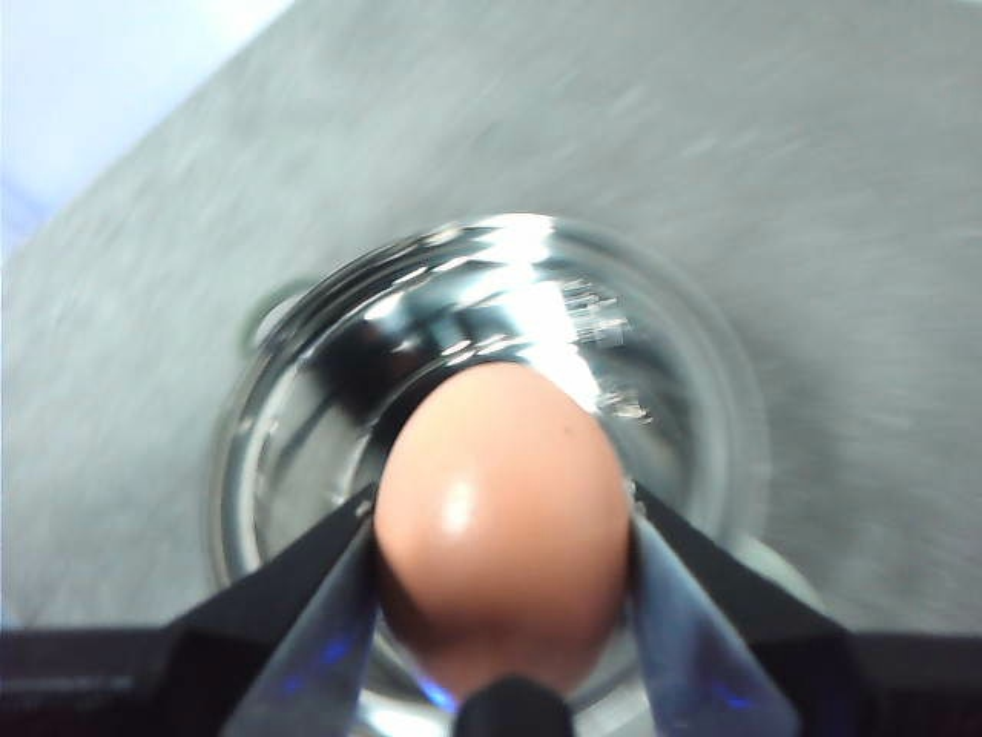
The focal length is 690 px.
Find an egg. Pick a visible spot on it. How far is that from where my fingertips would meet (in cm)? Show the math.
Where the fingertips would meet: at (502, 499), depth: about 13.4 cm
Egg: at (502, 507), depth: about 10.0 cm
Forward = object depth - fingertip depth = 10.0 - 13.4 = -3.4 cm
Right of the fingertips: about 0.0 cm
Down from the fingertips: about -0.5 cm
Distance = sqrt(forward^2 + right^2 + down^2) = sqrt((-3.4)^2 + 0.0^2 + (-0.5)^2) = 3.4 cm
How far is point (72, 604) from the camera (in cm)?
46.3
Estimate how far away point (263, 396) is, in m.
0.332
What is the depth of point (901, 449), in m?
0.382
